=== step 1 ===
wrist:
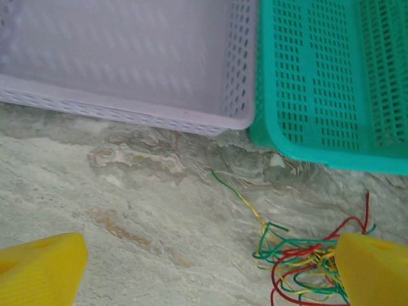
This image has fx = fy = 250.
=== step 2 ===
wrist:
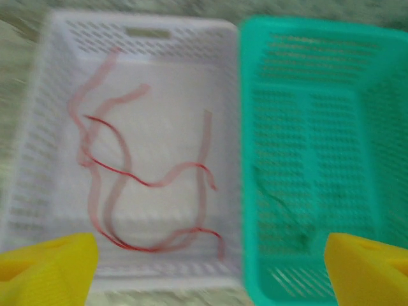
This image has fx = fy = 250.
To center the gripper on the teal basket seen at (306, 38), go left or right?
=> right
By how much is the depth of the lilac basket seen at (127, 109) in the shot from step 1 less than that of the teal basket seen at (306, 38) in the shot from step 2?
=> 14.6 cm
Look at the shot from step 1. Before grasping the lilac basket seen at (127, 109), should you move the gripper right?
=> no
